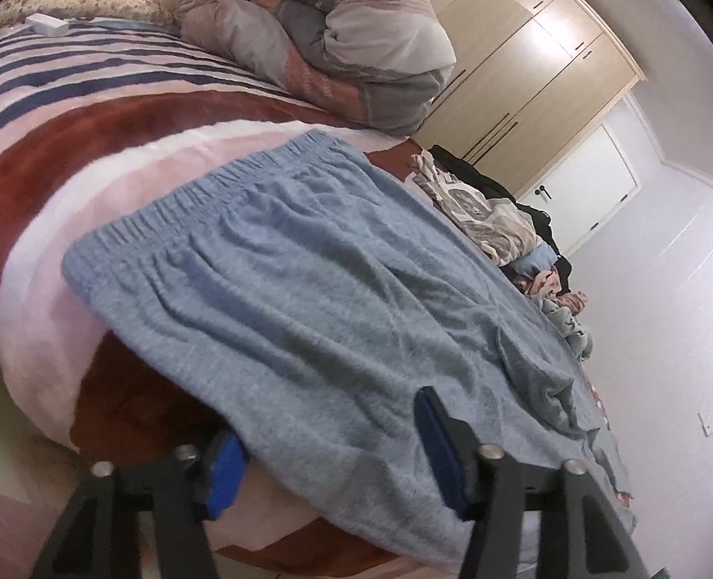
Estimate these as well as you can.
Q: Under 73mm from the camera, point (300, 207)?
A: No
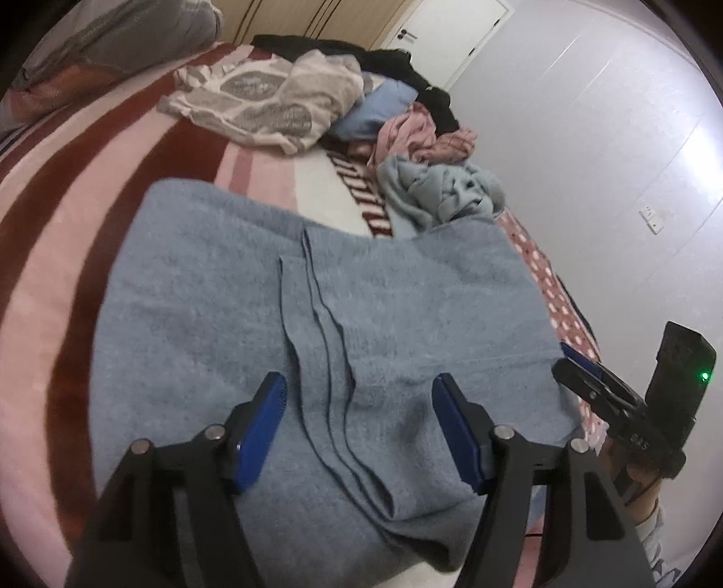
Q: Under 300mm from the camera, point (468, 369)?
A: Yes
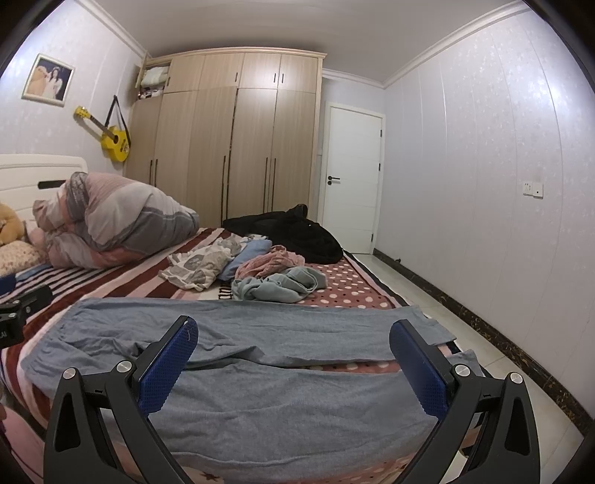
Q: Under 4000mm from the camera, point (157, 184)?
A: Yes
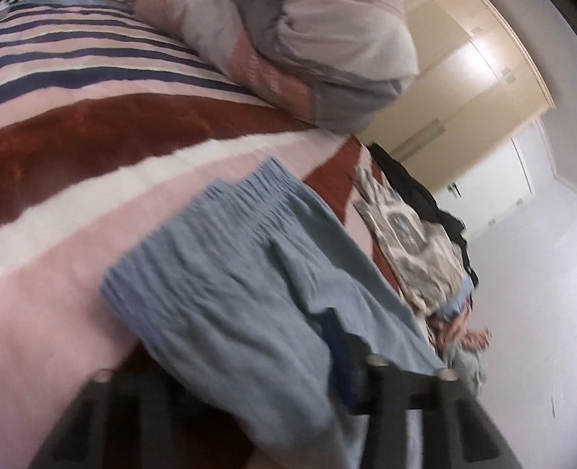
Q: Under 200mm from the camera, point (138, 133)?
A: Yes
